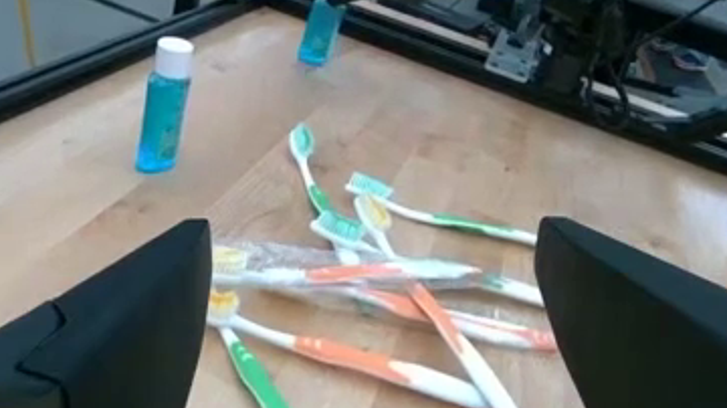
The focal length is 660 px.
Say the small blue bottle near (172, 69) is blown leftward. Does it drift toward the middle or the edge of the image? the edge
If the gripper must move away from the small blue bottle near (172, 69), should it shift left or right in this view? right
